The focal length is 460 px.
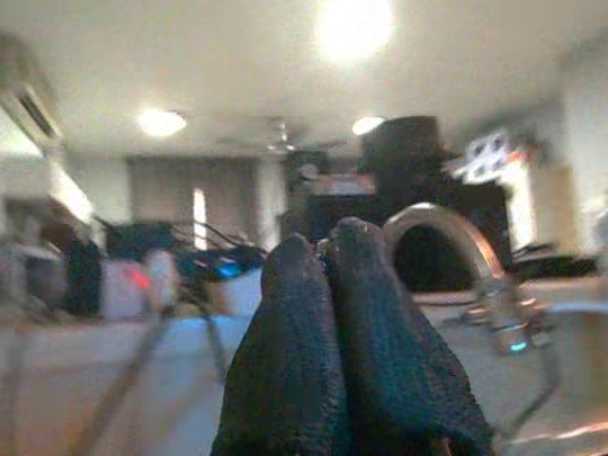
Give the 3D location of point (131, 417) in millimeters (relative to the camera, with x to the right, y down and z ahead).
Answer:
(-173, 189, 451)

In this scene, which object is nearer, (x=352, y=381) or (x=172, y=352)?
(x=352, y=381)

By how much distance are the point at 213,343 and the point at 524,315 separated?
29.9 centimetres

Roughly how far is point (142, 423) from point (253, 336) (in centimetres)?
45.4

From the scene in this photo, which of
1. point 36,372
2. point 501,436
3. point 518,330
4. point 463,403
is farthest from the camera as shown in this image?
point 501,436

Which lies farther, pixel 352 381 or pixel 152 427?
pixel 152 427

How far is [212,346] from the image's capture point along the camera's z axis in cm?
47.4

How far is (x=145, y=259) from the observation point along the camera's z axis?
0.513m

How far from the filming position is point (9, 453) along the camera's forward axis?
41.9 cm

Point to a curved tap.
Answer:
(454,241)

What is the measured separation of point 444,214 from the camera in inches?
15.27

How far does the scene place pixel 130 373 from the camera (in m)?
0.452

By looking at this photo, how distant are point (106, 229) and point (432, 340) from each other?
20.62 inches

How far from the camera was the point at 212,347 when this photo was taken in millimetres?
475

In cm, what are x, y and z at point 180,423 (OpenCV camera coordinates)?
(-12.7, 20.2, 46.6)

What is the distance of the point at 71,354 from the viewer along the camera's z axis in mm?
437

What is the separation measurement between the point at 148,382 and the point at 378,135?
1.902 feet

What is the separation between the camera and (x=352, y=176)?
77.4 centimetres
